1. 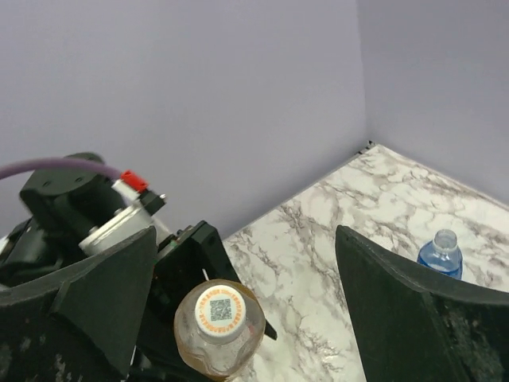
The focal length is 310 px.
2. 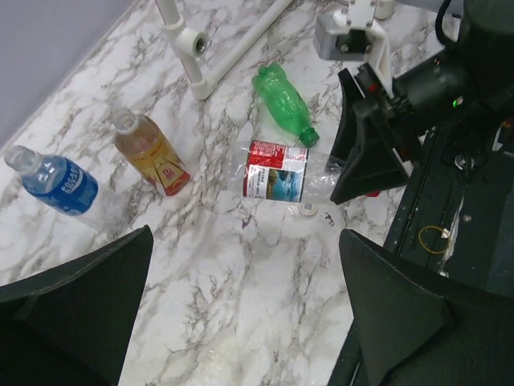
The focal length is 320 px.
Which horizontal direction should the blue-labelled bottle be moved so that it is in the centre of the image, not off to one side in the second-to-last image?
left
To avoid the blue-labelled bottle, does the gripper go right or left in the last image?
right
